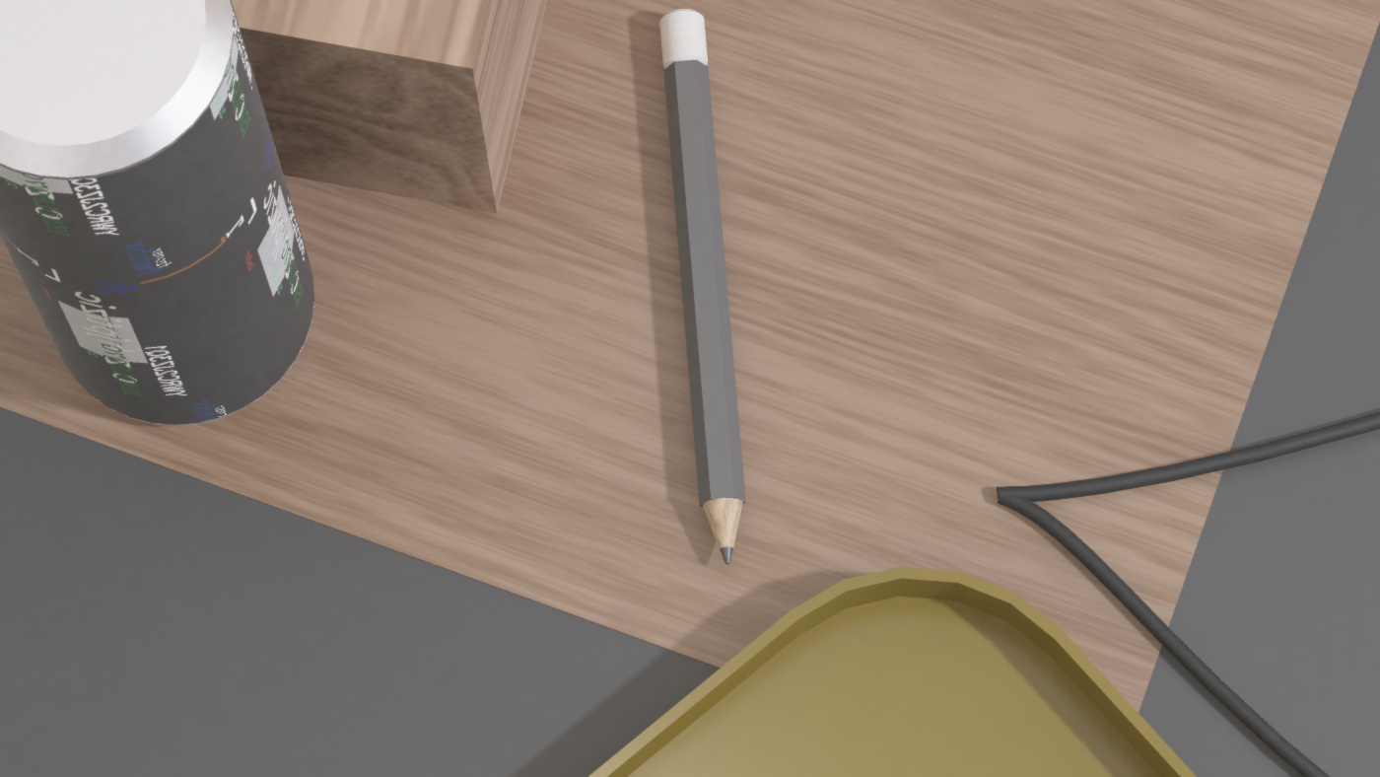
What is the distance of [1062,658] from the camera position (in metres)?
0.715

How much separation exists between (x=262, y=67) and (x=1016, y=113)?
0.158 m

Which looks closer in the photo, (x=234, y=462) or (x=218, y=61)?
(x=218, y=61)

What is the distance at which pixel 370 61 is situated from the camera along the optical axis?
2.291 ft

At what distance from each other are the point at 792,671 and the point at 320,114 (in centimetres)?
14.2

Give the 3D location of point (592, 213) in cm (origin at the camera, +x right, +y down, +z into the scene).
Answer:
(-2.0, -3.6, 75.8)

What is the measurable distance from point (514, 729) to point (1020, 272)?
0.453ft

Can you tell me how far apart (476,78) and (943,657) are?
14.4 cm

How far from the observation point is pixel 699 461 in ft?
2.405

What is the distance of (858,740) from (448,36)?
0.155m

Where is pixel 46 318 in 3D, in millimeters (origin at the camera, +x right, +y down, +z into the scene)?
(-122, -13, 708)

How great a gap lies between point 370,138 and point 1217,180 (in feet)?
0.565

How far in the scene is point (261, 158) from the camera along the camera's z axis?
669 mm

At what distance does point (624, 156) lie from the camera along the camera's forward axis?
76.2 cm

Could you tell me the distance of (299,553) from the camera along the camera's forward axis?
28.92 inches

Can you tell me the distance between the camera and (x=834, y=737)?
28.22 inches

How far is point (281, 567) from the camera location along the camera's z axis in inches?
28.88

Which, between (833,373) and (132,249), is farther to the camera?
(833,373)

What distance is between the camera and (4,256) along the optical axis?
756mm

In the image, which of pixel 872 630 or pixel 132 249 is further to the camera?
pixel 872 630

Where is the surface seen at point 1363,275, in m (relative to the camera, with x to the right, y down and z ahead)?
(0.136, -0.023, 0.751)
